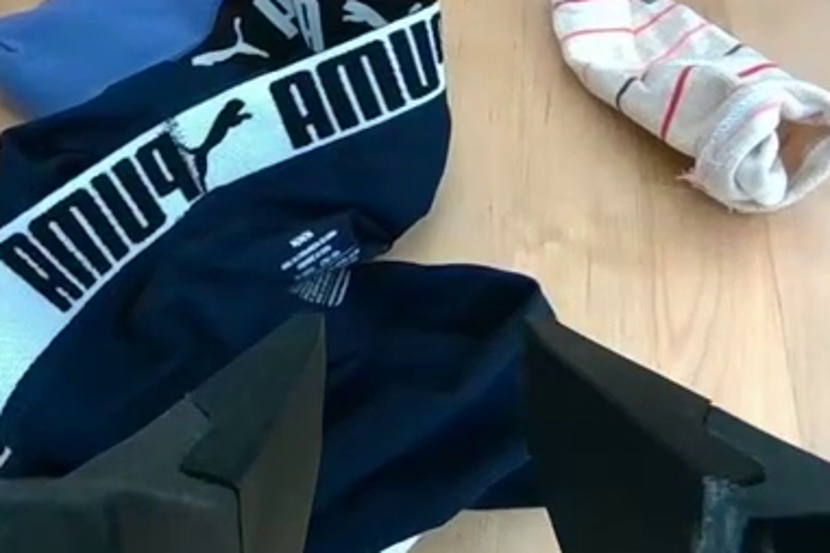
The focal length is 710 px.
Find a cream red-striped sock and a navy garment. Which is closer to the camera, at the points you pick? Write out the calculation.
Cream red-striped sock: pixel (656, 59), depth ≈ 27.9 cm
Navy garment: pixel (186, 212), depth ≈ 22.1 cm
Comparison: 22.1 < 27.9
Closer: navy garment
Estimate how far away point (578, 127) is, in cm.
29.2
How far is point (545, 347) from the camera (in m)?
0.090
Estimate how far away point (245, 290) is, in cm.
19.2
